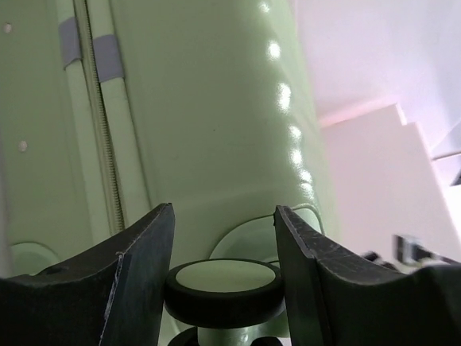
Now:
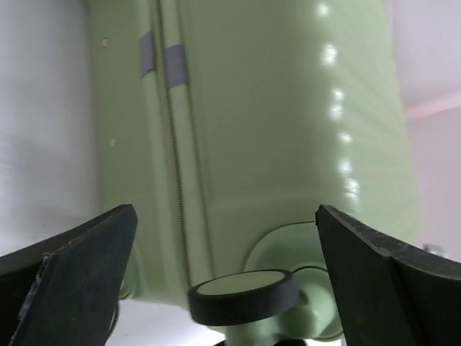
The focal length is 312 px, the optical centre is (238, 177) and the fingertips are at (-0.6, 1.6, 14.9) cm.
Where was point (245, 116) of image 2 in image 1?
[192, 111]
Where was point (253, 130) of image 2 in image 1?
[203, 125]
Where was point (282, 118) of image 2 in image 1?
[234, 111]
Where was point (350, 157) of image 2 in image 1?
[302, 149]
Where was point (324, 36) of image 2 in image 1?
[269, 34]
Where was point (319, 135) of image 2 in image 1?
[272, 127]
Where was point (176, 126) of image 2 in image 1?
[110, 123]
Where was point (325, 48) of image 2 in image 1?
[271, 44]
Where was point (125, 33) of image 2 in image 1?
[37, 17]
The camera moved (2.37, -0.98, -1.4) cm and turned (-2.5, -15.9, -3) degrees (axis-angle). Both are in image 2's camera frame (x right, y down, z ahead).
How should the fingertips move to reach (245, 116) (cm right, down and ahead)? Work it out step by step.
Same point in image 1: (192, 111)
Lens distortion: small
With the camera's turn undone = (192, 111) rotated by (2.5, 15.9, 3) degrees = (283, 97)
Shift in x = 283 − 245 = 38 px
Pixels from centre = 283 − 238 = 45 px
Depth = (focal length × move right − pixels from centre × move ahead) ÷ shift = (312 × 2.37 − 45 × (-1.4)) ÷ 38 = (739.44 − (-63)) ÷ 38 = 802.44 ÷ 38 = 21.1 cm
Right of the camera = (x − centre x) × depth ÷ focal length = (245 − 238) × 21.1 ÷ 312 = 0.5 cm
Down from the camera = (y − centre y) × depth ÷ focal length = (116 − 177) × 21.1 ÷ 312 = -4.1 cm
Offset = (right, down, depth) − fingertips = (0.5, -4.1, 21.1) − (-0.6, 1.6, 14.9) = (1.1, -5.7, 6.2) cm
Between the fingers? no
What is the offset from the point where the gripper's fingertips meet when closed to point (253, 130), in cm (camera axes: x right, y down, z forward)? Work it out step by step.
Same point in image 1: (203, 125)
Lens distortion: small
With the camera's turn undone = (203, 125) rotated by (2.5, 15.9, 3) degrees = (293, 111)
Shift in x = 293 − 253 = 40 px
Pixels from centre = 293 − 238 = 55 px
Depth = (focal length × move right − pixels from centre × move ahead) ÷ shift = (312 × 2.37 − 55 × (-1.4)) ÷ 40 = (739.44 − (-77)) ÷ 40 = 816.44 ÷ 40 = 20.4 cm
Right of the camera = (x − centre x) × depth ÷ focal length = (253 − 238) × 20.4 ÷ 312 = 1.0 cm
Down from the camera = (y − centre y) × depth ÷ focal length = (130 − 177) × 20.4 ÷ 312 = -3.1 cm
Offset = (right, down, depth) − fingertips = (1.0, -3.1, 20.4) − (-0.6, 1.6, 14.9) = (1.6, -4.7, 5.5) cm
Between the fingers? no
